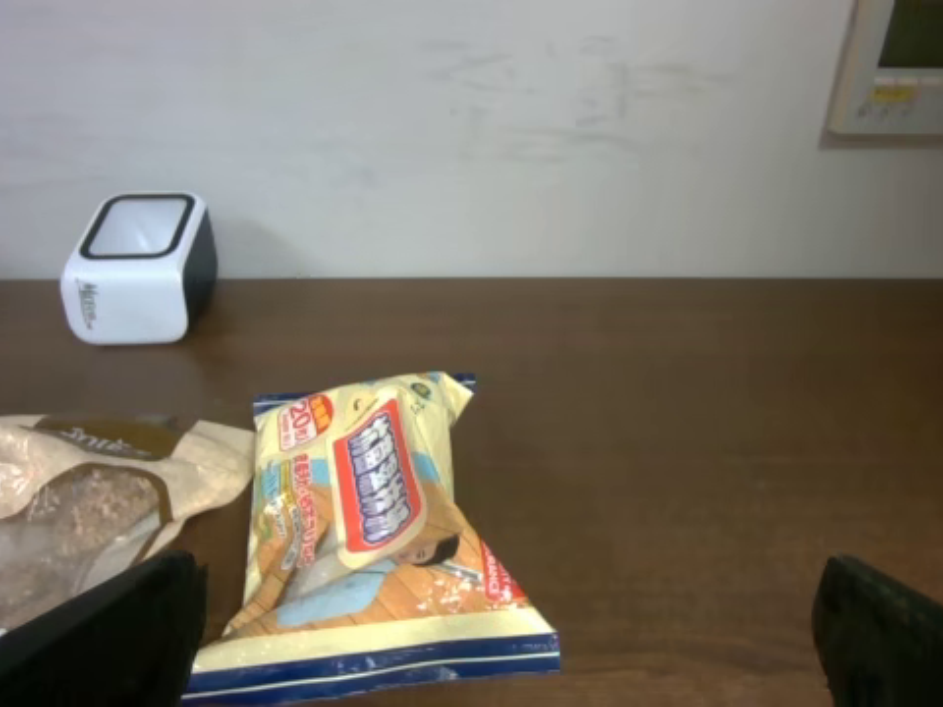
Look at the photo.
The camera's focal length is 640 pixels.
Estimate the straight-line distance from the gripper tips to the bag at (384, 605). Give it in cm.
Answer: I estimate 15.7cm.
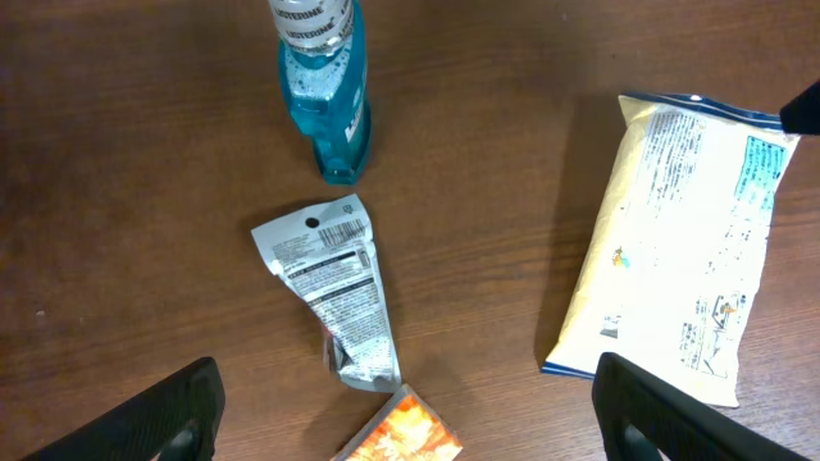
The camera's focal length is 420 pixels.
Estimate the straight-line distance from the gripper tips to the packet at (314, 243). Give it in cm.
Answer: I estimate 19.7cm.
